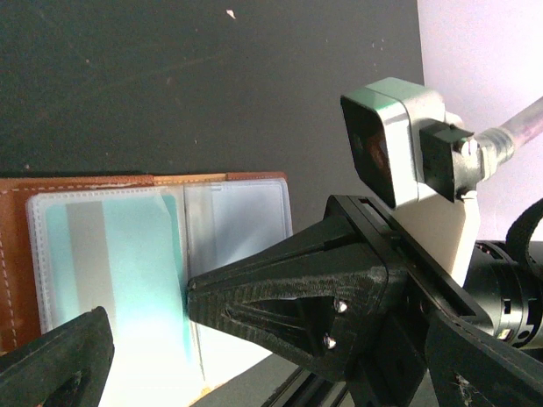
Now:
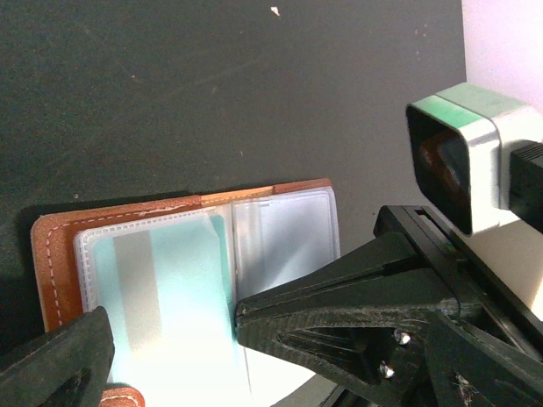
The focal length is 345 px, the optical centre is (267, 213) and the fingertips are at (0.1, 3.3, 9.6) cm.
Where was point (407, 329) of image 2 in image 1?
[343, 297]
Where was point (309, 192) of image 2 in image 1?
[261, 181]
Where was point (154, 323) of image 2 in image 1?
[106, 291]
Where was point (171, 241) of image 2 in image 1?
[123, 214]
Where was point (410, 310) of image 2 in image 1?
[344, 278]
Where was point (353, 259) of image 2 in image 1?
[298, 238]
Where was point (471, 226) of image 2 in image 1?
[394, 199]
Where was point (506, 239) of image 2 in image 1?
[427, 213]
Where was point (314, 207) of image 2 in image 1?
[267, 196]
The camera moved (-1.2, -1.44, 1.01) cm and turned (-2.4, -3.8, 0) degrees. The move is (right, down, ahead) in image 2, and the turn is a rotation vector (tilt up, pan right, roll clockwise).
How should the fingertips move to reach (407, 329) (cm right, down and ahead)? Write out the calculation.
Same point in image 1: (343, 297)
Lens distortion: small
Corrected for the turn = (343, 297) rotated by (2.4, 3.8, 0) degrees = (367, 283)
Disparity in y = 283 - 329 = -46 px
Pixels from centre = 283 - 213 = 70 px
Depth = (focal length * move down - pixels from centre * move ahead) / disparity = (345 * (-1.44) - 70 * 1.01) / (-46) = (-496.8 - 70.7) / (-46) = -567.5 / (-46) = 12.3 cm
Right of the camera = (x - centre x) * depth / focal length = (407 - 267) * 12.3 / 345 = 5.0 cm
Down from the camera = (y - centre y) * depth / focal length = (329 - 213) * 12.3 / 345 = 4.1 cm
Offset = (right, down, depth) - fingertips = (5.0, 4.1, 12.3) - (0.1, 3.3, 9.6) = (4.9, 0.8, 2.7) cm
If I closed now, would that point be between the fingertips? no
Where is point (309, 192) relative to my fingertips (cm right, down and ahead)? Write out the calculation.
Same point in image 1: (261, 181)
Lens distortion: small
Corrected for the turn = (261, 181) rotated by (2.4, 3.8, 0) degrees = (284, 166)
Disparity in y = 166 - 192 = -26 px
Pixels from centre = 166 - 213 = -47 px
Depth = (focal length * move down - pixels from centre * move ahead) / disparity = (345 * (-1.44) - (-47) * 1.01) / (-26) = (-496.8 - (-47.47)) / (-26) = -449.33 / (-26) = 17.3 cm
Right of the camera = (x - centre x) * depth / focal length = (309 - 267) * 17.3 / 345 = 2.1 cm
Down from the camera = (y - centre y) * depth / focal length = (192 - 213) * 17.3 / 345 = -1.1 cm
Offset = (right, down, depth) - fingertips = (2.1, -1.1, 17.3) - (0.1, 3.3, 9.6) = (2.0, -4.4, 7.7) cm
If I closed now, would that point be between the fingertips? no
